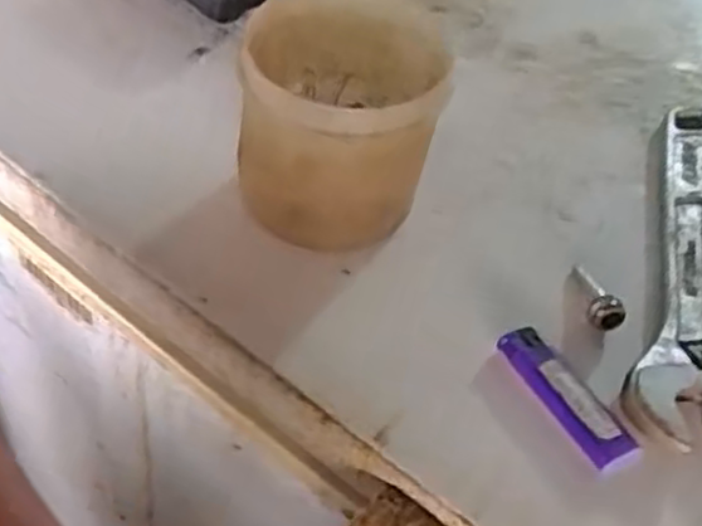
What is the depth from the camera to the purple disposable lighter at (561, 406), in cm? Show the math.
Opposite edges: (505, 333), (623, 463)
Actual size parallel to the image plane ≈ 7.8 cm
Size in the image = √((623 - 505)² + (463 - 333)²) = 176 px
Focal length ≈ 880 px
Depth = focal length · actual size / size in the image = 880 · 7.8 / 176 = 39.0 cm
